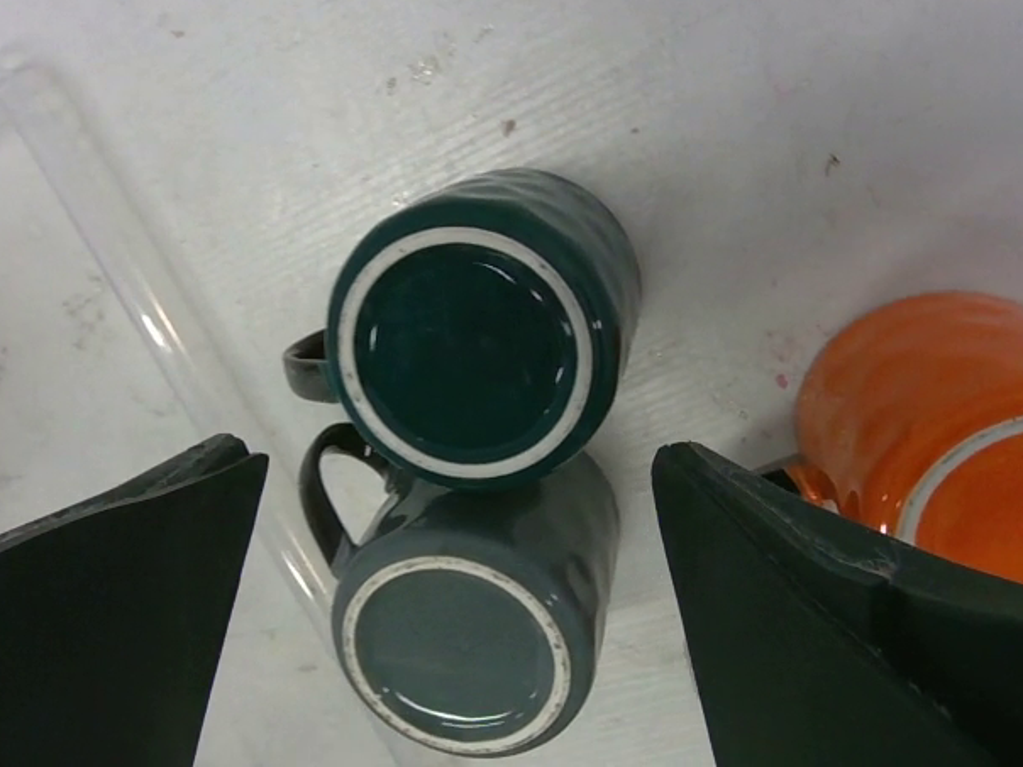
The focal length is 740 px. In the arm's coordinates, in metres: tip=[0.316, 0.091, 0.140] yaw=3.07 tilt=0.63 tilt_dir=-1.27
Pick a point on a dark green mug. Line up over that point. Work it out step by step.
Dark green mug: at (475, 325)
Spot straight below the gripper: (501, 377)
Error right in the picture ~ -0.007 m
Error up in the picture ~ 0.014 m
Picture right, in the arm's axes = (cos(yaw), sin(yaw)) = (cos(3.07), sin(3.07)) = (-0.997, 0.072)
Picture up, in the arm's axes = (-sin(yaw), cos(yaw)) = (-0.072, -0.997)
Move = error right * picture right + error up * picture up = -0.007 * (-0.997, 0.072) + 0.014 * (-0.072, -0.997) = (0.006, -0.014) m
Target = tip + move = (0.316, 0.091) + (0.006, -0.014) = (0.322, 0.077) m
Distance to move = sqrt(0.006**2 + (-0.014)**2) = 0.015 m
Already lined up (within 0.02 m)? 0.015 < 0.02, so yes
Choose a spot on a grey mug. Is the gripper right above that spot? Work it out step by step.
Grey mug: at (466, 632)
Spot straight below the gripper: (501, 377)
Error right in the picture ~ -0.009 m
Error up in the picture ~ -0.079 m
Picture right, in the arm's axes = (cos(yaw), sin(yaw)) = (cos(3.07), sin(3.07)) = (-0.997, 0.072)
Picture up, in the arm's axes = (-sin(yaw), cos(yaw)) = (-0.072, -0.997)
Move = error right * picture right + error up * picture up = -0.009 * (-0.997, 0.072) + (-0.079) * (-0.072, -0.997) = (0.015, 0.078) m
Target = tip + move = (0.316, 0.091) + (0.015, 0.078) = (0.331, 0.169) m
Distance to move = sqrt(0.015**2 + 0.078**2) = 0.079 m
Lined up (within 0.02 m)? 0.079 >= 0.02, so no
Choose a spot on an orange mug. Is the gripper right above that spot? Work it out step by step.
Orange mug: at (1000, 446)
Spot straight below the gripper: (501, 377)
Error right in the picture ~ 0.118 m
Error up in the picture ~ -0.008 m
Picture right, in the arm's axes = (cos(yaw), sin(yaw)) = (cos(3.07), sin(3.07)) = (-0.997, 0.072)
Picture up, in the arm's axes = (-sin(yaw), cos(yaw)) = (-0.072, -0.997)
Move = error right * picture right + error up * picture up = 0.118 * (-0.997, 0.072) + (-0.008) * (-0.072, -0.997) = (-0.117, 0.016) m
Target = tip + move = (0.316, 0.091) + (-0.117, 0.016) = (0.199, 0.107) m
Distance to move = sqrt((-0.117)**2 + 0.016**2) = 0.118 m
Lined up (within 0.02 m)? 0.118 >= 0.02, so no
